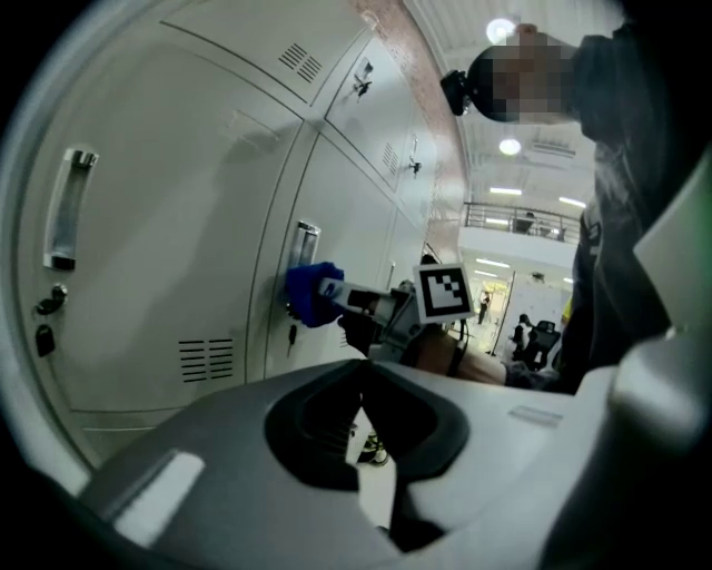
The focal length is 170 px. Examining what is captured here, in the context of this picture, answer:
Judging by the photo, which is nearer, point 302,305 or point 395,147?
point 302,305

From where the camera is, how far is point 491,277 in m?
3.756

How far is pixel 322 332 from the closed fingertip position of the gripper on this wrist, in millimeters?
219

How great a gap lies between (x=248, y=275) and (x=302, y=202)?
0.414ft

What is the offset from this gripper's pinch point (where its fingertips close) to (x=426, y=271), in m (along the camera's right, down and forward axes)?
(0.067, -0.066, 0.065)

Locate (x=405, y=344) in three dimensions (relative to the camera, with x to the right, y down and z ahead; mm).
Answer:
(51, 67, 172)

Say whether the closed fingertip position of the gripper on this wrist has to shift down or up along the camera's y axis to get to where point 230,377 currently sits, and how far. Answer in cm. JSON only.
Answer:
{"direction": "down", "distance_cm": 7.9}

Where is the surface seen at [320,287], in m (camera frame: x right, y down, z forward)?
(-0.048, 0.006, 0.213)

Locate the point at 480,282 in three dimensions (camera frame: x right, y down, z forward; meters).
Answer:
(3.271, -0.021, 3.926)

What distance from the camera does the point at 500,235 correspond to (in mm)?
3408

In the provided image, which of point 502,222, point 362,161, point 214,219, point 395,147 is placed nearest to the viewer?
point 214,219

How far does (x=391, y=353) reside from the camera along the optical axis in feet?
0.600

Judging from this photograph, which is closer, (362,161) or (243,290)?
(243,290)

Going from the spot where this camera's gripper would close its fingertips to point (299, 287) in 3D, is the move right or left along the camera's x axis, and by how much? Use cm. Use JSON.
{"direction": "left", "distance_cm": 8.1}

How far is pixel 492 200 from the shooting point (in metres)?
3.687

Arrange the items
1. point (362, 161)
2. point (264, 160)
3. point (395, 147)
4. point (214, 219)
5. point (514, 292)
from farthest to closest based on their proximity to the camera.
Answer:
point (514, 292) > point (395, 147) > point (362, 161) > point (264, 160) > point (214, 219)

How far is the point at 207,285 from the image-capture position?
151 mm

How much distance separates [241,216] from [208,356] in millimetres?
177

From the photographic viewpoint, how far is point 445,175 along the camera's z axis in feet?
7.935

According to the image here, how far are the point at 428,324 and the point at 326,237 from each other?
0.670 feet

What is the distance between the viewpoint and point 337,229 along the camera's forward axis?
0.289 metres

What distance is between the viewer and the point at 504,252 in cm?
330.3

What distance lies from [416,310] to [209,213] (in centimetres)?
24.6

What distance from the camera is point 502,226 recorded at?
3560mm

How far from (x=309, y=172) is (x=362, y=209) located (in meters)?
0.136

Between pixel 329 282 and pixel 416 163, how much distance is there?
493 mm

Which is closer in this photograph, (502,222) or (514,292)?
(514,292)
